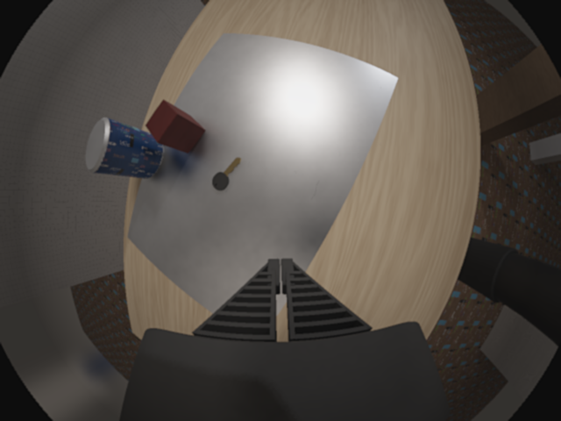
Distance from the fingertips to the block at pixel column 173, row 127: 19.3 cm.
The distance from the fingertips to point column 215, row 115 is 22.1 cm.
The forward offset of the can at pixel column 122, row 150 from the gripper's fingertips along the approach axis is 11.2 cm.
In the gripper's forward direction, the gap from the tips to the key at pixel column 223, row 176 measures 13.8 cm.
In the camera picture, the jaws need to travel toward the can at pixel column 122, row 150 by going up.
